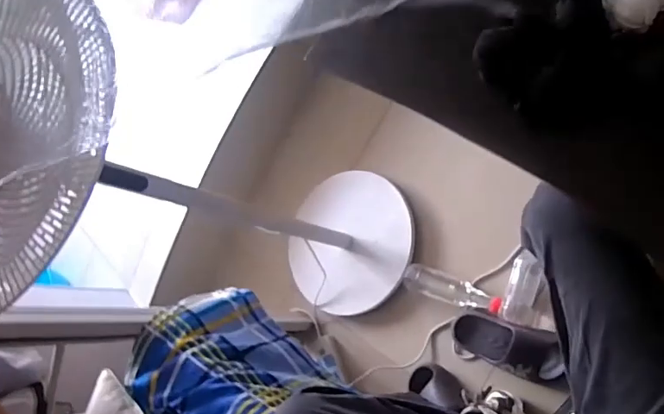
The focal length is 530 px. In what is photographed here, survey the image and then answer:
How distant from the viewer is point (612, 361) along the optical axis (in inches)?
19.67

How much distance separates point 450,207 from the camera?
119.8 centimetres

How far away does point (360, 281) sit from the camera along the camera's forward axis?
1278 millimetres

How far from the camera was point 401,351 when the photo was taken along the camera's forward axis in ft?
3.999

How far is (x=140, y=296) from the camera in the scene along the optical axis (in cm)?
156.2

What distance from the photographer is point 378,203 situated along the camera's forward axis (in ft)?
4.310

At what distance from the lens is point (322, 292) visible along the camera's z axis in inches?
51.98

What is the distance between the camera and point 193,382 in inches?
34.17
